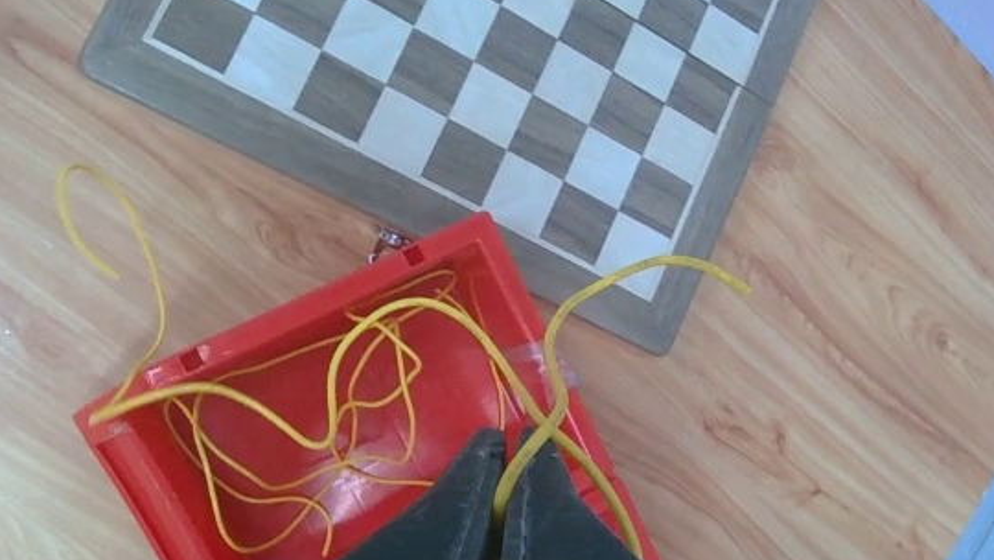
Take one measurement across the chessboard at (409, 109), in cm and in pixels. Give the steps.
True span ≈ 29.1 cm
Opposite edges: (155, 109), (770, 109)
Apparent span = 770 - 155 = 615 px
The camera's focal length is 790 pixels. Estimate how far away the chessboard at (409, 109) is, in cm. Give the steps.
Depth = focal length · true span / apparent span = 790 · 29.1 / 615 = 37.4 cm
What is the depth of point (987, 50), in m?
0.468
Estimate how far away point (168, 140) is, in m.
0.349
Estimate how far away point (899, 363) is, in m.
0.462
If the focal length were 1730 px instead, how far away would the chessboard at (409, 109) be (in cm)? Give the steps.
Depth = focal length · true span / apparent span = 1730 · 29.1 / 615 = 81.9 cm
